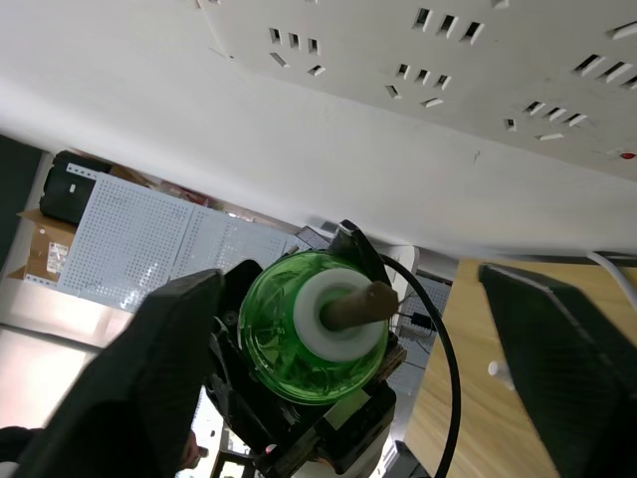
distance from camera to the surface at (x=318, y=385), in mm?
116 mm
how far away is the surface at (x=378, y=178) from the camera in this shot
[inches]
14.6 in
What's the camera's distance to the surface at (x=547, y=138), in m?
0.138 m
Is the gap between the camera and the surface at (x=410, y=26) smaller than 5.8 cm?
no
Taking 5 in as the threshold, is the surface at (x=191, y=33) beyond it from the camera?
yes
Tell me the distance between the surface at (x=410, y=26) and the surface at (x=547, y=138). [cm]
7.4 cm
